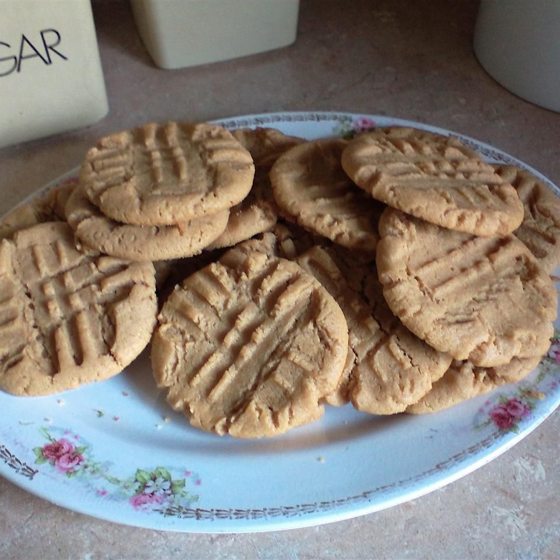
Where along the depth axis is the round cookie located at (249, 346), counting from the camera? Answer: The depth is 35 cm.
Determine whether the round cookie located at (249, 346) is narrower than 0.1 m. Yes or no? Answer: yes
